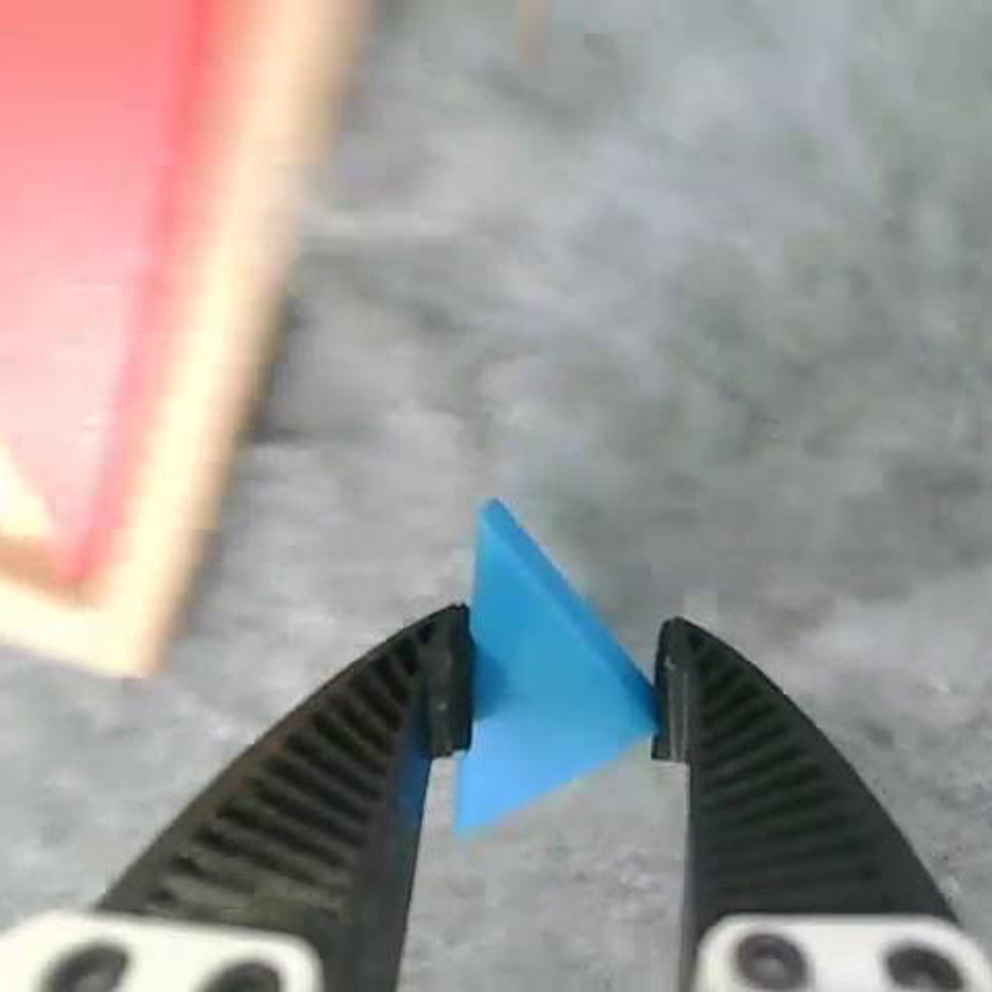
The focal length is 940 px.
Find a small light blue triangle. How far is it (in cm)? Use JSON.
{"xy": [534, 693], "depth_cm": 12.0}
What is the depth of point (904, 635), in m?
0.149
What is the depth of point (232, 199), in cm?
11.3
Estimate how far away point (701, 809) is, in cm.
9.2
